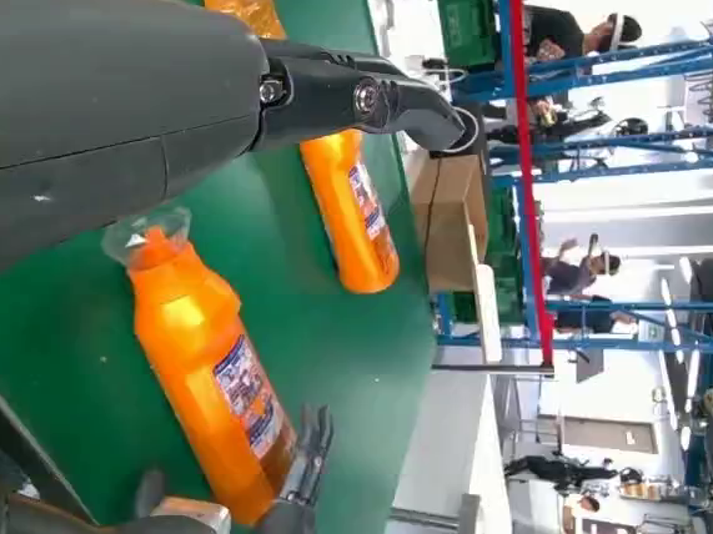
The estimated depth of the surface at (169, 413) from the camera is 42.4 cm.
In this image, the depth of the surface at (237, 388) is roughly 40.4 cm.
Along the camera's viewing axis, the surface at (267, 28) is 54.4 cm out.
